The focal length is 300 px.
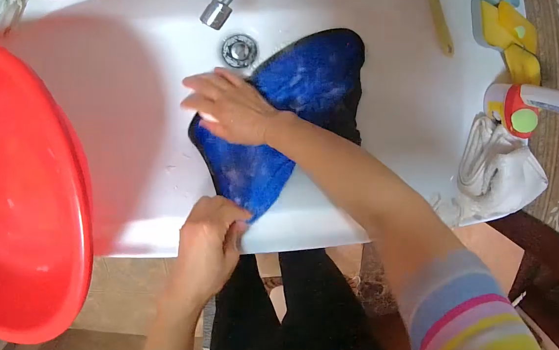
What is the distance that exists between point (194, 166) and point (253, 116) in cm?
11.3

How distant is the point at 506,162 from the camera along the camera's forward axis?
32.5 cm

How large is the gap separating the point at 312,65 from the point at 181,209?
0.313 m

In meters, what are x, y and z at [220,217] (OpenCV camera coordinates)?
(-0.063, 0.046, 0.317)

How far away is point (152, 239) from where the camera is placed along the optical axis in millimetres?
382

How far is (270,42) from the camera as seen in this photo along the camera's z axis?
18.85 inches

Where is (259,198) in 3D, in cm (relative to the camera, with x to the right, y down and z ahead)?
(-2.6, 3.1, 39.7)

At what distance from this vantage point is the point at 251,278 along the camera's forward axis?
2.694 ft

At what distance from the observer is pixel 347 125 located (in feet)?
1.580

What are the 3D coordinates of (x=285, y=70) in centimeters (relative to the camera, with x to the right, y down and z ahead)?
(1.2, -17.4, 48.7)

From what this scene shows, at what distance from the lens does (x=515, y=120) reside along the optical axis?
1.079ft

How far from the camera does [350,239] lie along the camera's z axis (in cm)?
40.0

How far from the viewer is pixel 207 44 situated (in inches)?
18.19

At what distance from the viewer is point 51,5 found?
0.908 ft

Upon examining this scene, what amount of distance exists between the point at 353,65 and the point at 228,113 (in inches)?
8.98

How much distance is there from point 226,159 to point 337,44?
26.9cm

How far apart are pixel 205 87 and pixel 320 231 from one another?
271mm
